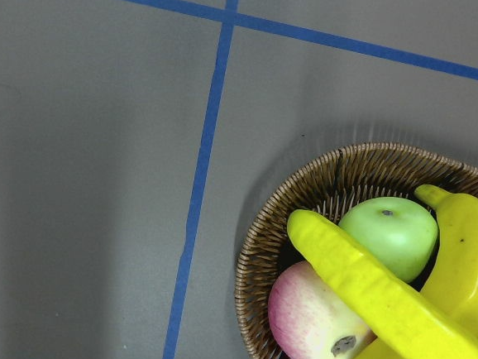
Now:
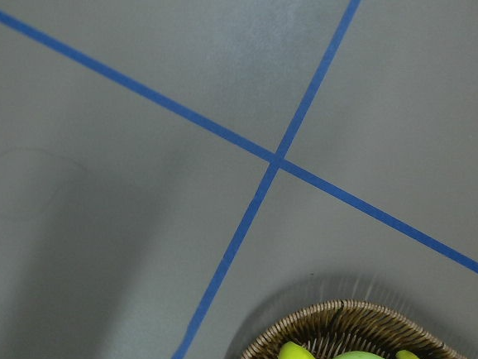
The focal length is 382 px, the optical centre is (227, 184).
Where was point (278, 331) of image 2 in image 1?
[277, 200]
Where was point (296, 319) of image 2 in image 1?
[294, 183]
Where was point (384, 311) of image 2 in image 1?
[389, 147]
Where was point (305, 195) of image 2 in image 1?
[273, 49]
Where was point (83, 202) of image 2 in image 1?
[28, 128]
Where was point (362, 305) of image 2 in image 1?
[363, 147]
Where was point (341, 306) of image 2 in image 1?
[339, 155]
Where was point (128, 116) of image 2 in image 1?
[42, 15]
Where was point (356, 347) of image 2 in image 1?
[370, 196]
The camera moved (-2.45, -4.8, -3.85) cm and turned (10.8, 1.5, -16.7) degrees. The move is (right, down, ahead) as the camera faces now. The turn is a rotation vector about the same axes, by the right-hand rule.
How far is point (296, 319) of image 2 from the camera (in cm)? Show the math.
Same point in image 1: (294, 183)
Lens distortion: small
With the camera's turn undone = (294, 183) rotated by (-10.8, -1.5, 16.7) degrees = (272, 273)
Parallax in y = 273 - 319 = -46 px
Pixels from centre = 273 - 184 = 89 px
Depth = (focal length * move down - pixels from centre * move ahead) / parallax = (382 * (-4.8) - 89 * (-3.85)) / (-46) = (-1833.6 - (-342.65)) / (-46) = -1490.95 / (-46) = 32.4 cm
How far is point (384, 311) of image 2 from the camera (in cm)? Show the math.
Same point in image 1: (389, 147)
Lens distortion: small
With the camera's turn undone = (389, 147) rotated by (-10.8, -1.5, 16.7) degrees = (372, 265)
Parallax in y = 265 - 311 = -46 px
Pixels from centre = 265 - 184 = 81 px
Depth = (focal length * move down - pixels from centre * move ahead) / parallax = (382 * (-4.8) - 81 * (-3.85)) / (-46) = (-1833.6 - (-311.85)) / (-46) = -1521.75 / (-46) = 33.1 cm
